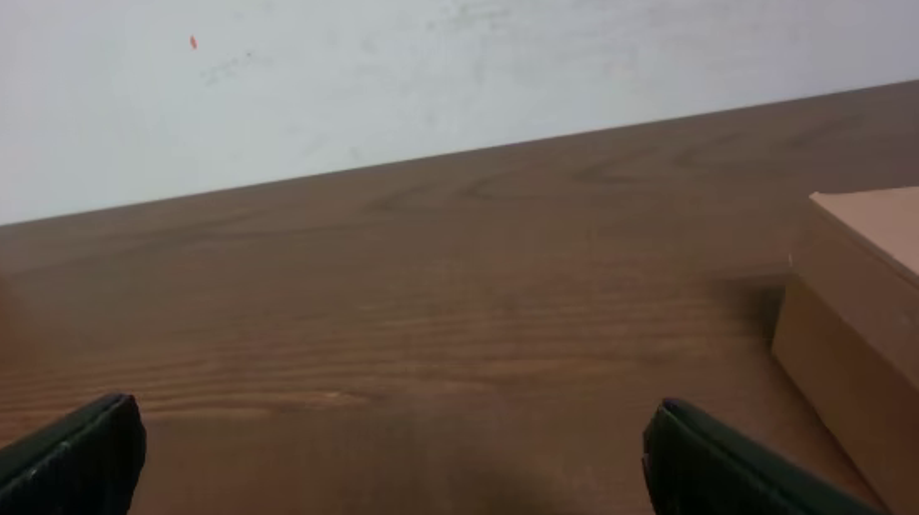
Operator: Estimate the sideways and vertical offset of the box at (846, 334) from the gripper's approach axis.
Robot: Move the gripper 0.202 m right and 0.071 m down.
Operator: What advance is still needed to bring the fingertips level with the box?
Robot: 0.122 m.
